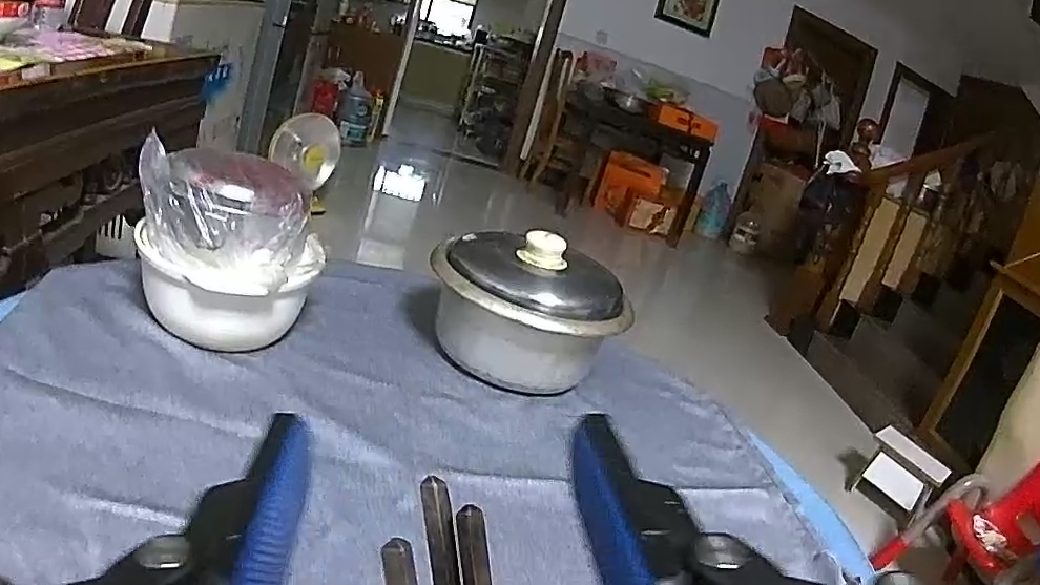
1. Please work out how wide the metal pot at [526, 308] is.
20.1 cm
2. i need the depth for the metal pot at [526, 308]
59.5 cm
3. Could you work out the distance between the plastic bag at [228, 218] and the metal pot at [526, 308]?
28.0 cm
